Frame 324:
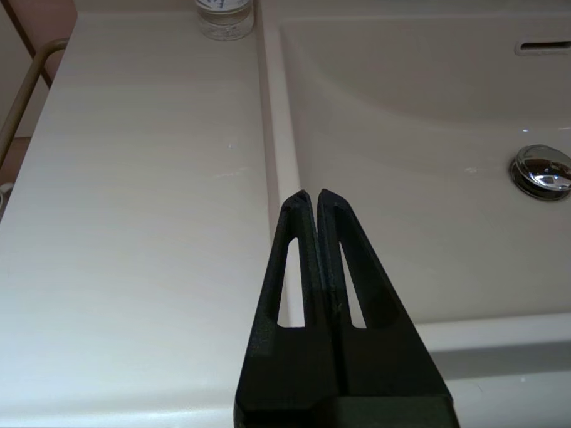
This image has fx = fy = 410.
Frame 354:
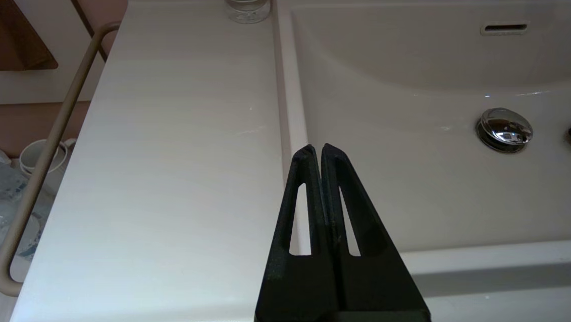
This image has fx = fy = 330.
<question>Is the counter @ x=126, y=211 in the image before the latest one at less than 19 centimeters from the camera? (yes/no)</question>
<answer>no</answer>
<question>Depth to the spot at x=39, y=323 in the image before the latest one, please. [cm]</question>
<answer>26.6 centimeters.</answer>
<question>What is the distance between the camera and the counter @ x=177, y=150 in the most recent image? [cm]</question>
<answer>It's about 33.7 centimeters away.</answer>
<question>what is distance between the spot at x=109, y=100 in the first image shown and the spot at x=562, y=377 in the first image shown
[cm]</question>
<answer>It's about 44.9 centimeters.</answer>
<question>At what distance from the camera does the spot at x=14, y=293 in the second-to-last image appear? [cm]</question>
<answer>Around 27.7 centimeters.</answer>
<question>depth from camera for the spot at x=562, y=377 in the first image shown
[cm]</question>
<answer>I'd estimate 27.4 centimeters.</answer>
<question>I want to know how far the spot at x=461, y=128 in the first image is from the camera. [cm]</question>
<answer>I'd say 50.7 centimeters.</answer>
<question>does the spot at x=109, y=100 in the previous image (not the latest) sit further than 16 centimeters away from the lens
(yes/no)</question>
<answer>yes</answer>
